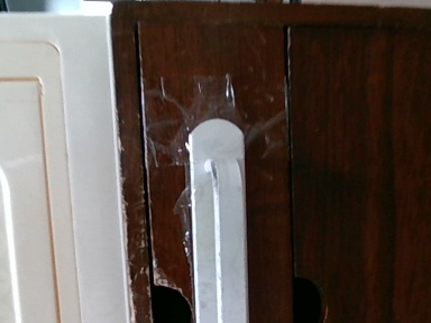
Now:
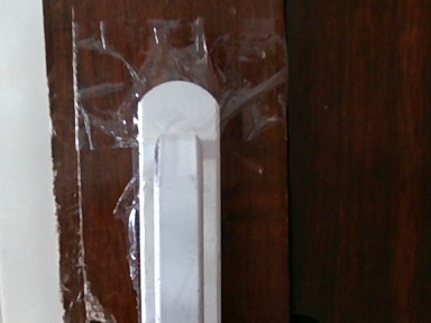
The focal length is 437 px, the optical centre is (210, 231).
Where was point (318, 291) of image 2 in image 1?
[312, 260]
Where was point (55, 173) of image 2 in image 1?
[123, 179]
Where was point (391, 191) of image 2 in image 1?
[361, 188]
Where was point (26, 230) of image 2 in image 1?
[97, 222]
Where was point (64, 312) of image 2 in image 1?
[131, 282]
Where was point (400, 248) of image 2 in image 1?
[368, 229]
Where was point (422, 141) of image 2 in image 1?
[382, 153]
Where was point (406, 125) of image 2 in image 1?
[372, 141]
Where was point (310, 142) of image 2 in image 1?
[306, 155]
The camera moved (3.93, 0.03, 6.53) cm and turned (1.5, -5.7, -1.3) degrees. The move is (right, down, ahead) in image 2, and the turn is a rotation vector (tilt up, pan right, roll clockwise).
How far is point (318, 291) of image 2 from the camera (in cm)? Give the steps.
In image 1: (312, 260)
Lens distortion: small
Without the rotation = (312, 260) rotated by (-1.5, 5.7, 1.3) degrees = (359, 275)
Shift in x = 359 − 318 = 41 px
Pixels from centre = 359 − 210 = 149 px
Depth = (focal length × move right − pixels from centre × move ahead) / shift = (437 × 3.93 − 149 × 6.53) / 41 = (1717.41 − 972.97) / 41 = 744.44 / 41 = 18.2 cm
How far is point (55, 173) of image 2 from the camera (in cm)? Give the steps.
In image 1: (123, 179)
Lens distortion: small
Without the rotation = (123, 179) rotated by (-1.5, 5.7, 1.3) degrees = (169, 190)
Shift in x = 169 − 55 = 114 px
Pixels from centre = 169 − 210 = -41 px
Depth = (focal length × move right − pixels from centre × move ahead) / shift = (437 × 3.93 − (-41) × 6.53) / 114 = (1717.41 − (-267.73)) / 114 = 1985.14 / 114 = 17.4 cm
